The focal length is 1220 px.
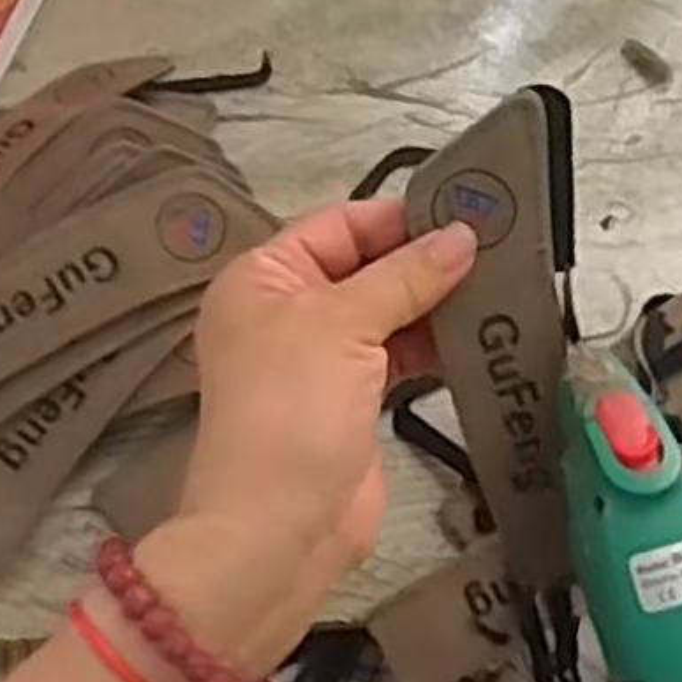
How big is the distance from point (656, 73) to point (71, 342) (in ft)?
0.936

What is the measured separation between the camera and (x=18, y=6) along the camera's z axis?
1.780 feet

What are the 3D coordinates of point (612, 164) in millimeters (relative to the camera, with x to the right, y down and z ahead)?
(120, -77, 526)

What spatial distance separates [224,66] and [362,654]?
25.4cm

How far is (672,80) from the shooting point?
539 millimetres

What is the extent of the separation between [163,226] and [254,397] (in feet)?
0.469

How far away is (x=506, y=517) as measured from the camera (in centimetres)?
39.6

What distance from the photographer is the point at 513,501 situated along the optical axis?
0.393 meters

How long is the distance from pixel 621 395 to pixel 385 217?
0.089 metres

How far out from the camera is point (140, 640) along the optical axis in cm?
31.4

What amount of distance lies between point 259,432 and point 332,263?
72mm

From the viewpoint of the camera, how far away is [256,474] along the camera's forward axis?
1.042 feet

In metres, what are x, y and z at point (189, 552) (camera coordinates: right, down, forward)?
(-0.038, 0.052, 0.317)

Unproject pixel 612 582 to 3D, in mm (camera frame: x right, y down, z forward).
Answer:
(75, 66, 343)

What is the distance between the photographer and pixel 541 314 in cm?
37.5

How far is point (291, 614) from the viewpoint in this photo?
33.1cm

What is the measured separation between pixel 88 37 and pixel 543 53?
20.7cm

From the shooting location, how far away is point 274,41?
54.6 centimetres
